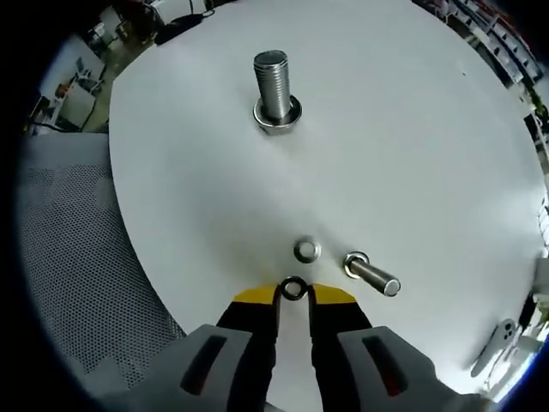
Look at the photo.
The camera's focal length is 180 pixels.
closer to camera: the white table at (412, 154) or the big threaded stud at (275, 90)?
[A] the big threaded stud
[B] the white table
A
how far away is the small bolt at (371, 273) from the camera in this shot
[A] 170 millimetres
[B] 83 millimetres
B
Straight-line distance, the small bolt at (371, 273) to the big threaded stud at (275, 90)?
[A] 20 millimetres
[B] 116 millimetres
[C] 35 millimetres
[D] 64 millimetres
B
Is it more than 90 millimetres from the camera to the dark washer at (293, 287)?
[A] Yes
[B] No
A
